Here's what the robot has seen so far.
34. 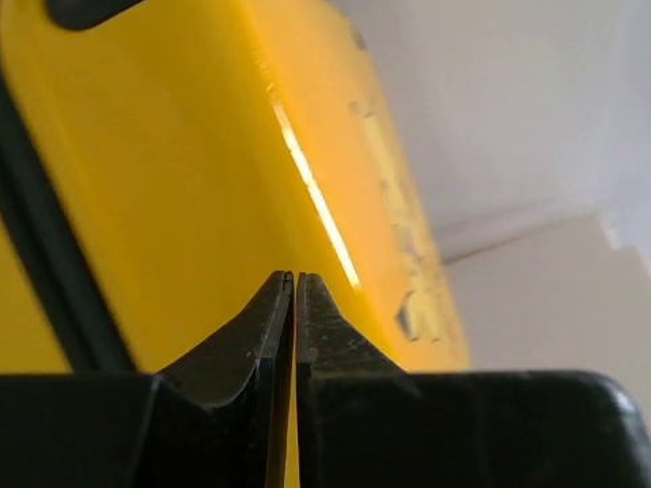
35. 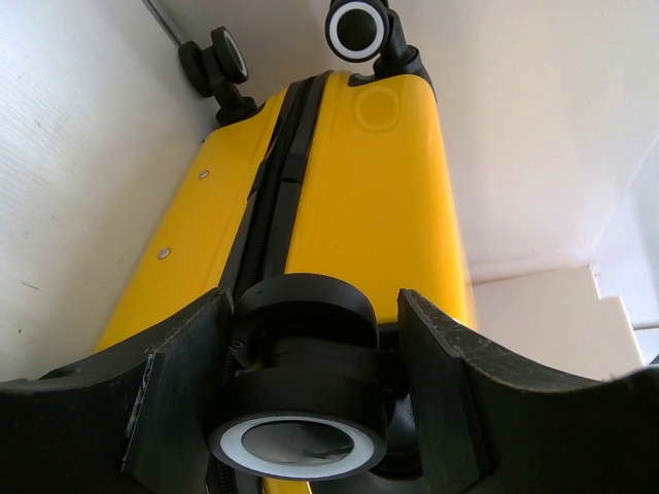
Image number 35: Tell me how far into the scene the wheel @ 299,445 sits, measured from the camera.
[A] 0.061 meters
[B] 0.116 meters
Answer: [B]
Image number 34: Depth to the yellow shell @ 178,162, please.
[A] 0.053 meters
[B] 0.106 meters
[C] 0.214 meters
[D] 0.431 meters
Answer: [C]
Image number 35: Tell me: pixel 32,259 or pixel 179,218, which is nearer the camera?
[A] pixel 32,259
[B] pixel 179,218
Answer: [A]
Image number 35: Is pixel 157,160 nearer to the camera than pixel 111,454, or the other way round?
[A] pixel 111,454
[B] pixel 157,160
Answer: [A]
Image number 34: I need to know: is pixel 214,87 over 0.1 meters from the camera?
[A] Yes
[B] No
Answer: [A]
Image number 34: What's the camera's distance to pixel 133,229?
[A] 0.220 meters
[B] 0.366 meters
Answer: [A]
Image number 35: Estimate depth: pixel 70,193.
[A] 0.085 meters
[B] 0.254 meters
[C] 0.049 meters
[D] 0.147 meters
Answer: [B]
